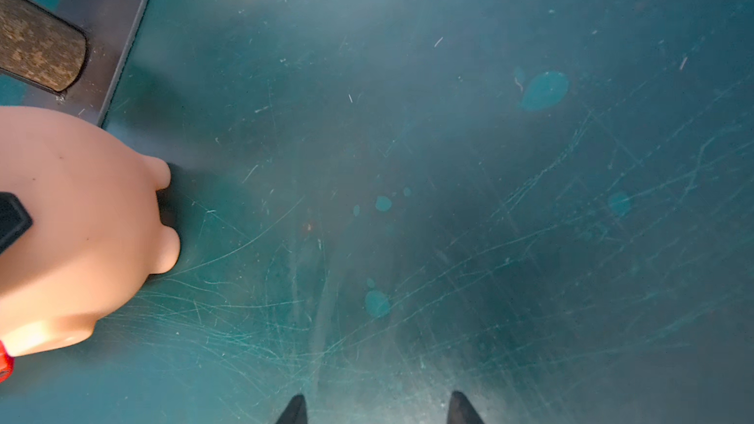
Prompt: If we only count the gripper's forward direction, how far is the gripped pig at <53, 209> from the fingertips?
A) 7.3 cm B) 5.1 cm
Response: A

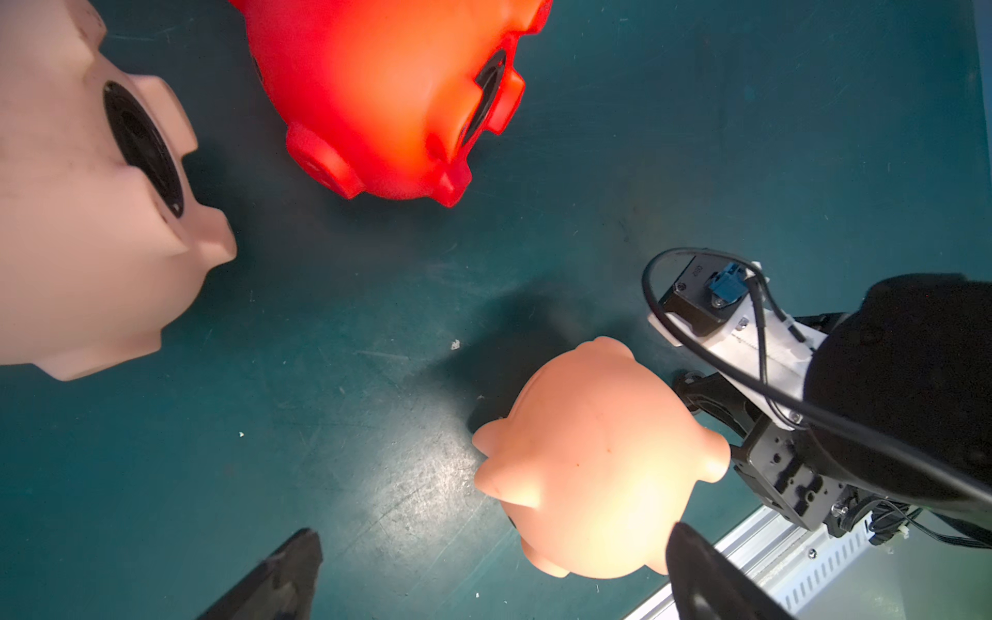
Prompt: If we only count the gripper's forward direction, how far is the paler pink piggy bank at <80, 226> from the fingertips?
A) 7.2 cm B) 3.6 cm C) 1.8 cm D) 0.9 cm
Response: B

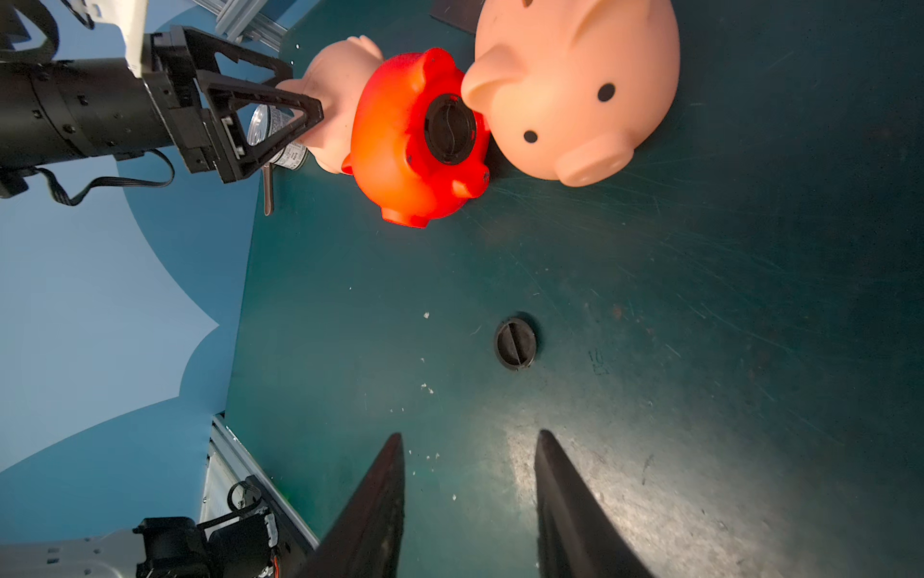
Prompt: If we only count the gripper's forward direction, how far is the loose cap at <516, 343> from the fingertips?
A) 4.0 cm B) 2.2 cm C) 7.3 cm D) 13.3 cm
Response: D

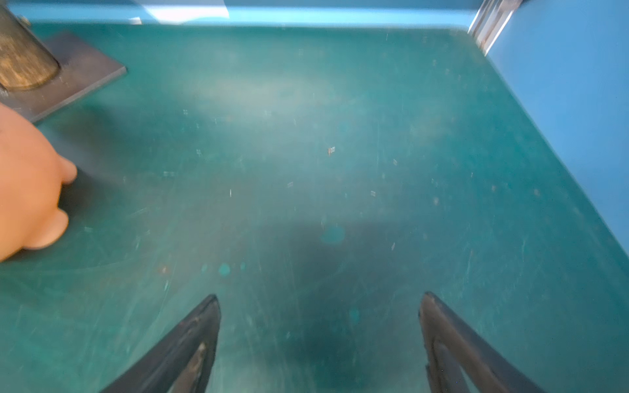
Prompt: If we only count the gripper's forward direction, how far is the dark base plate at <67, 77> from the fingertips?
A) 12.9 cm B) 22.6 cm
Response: B

